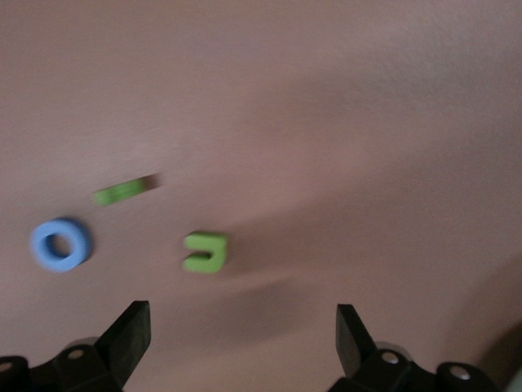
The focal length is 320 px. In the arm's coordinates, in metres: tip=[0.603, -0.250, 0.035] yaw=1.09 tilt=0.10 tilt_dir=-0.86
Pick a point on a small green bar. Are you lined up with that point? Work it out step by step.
Small green bar: pixel (106, 196)
Spot straight below the gripper: (250, 284)
Gap right in the picture ≈ -0.077 m
Gap up in the picture ≈ 0.063 m
Picture right, in the arm's axes = (cos(yaw), sin(yaw)) = (cos(1.09), sin(1.09)) = (0.462, 0.887)
Picture up, in the arm's axes = (-sin(yaw), cos(yaw)) = (-0.887, 0.462)
Move = gap right × picture right + gap up × picture up = -0.077 × (0.462, 0.887) + 0.063 × (-0.887, 0.462) = (-0.091, -0.039) m
Goal = tip + move = (0.603, -0.250) + (-0.091, -0.039) = (0.512, -0.289) m
Length of the move = √((-0.091)² + (-0.039)²) = 0.099 m
Lined up (within 0.02 m)? 0.099 ≥ 0.02, so no
